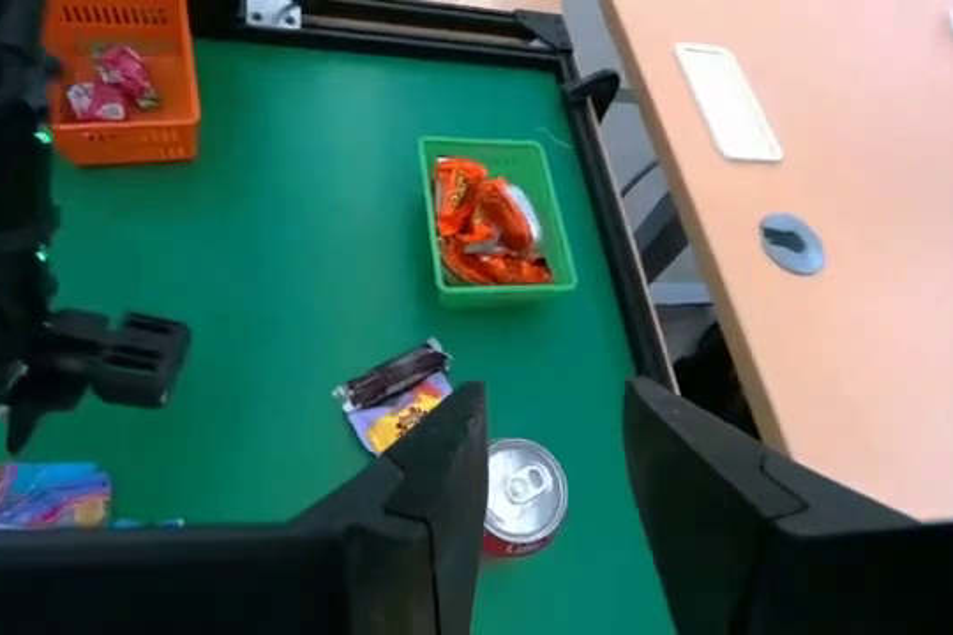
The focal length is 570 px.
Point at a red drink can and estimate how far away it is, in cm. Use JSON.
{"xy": [526, 500], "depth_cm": 30.1}
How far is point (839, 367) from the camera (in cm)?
53.2
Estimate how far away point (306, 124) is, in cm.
53.3
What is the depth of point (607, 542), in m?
0.424
